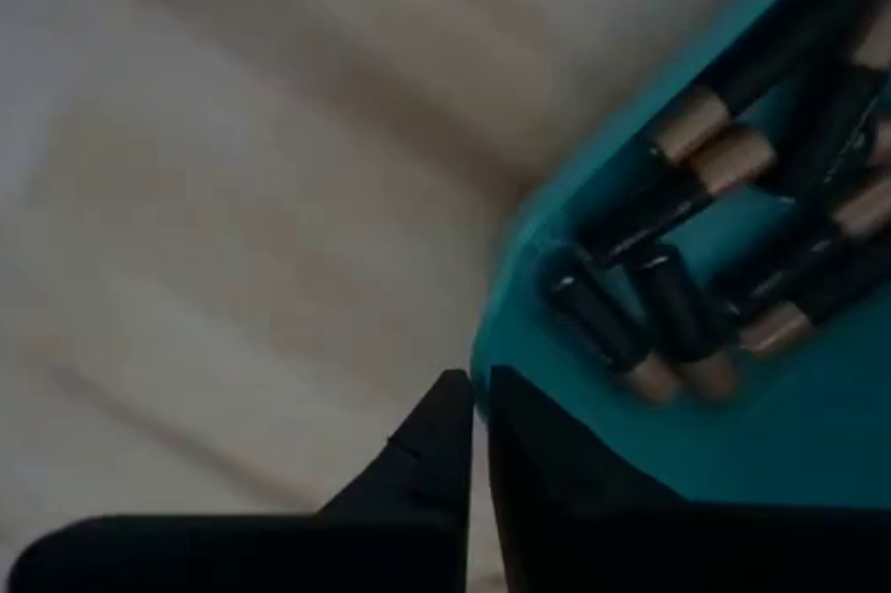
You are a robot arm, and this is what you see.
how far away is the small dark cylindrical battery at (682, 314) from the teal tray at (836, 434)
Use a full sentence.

Measured in 3D, the distance from the teal tray at (836, 434) to the small dark cylindrical battery at (682, 314) is 5 cm.

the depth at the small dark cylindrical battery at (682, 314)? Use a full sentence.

The distance from the camera to the small dark cylindrical battery at (682, 314) is 16 cm.

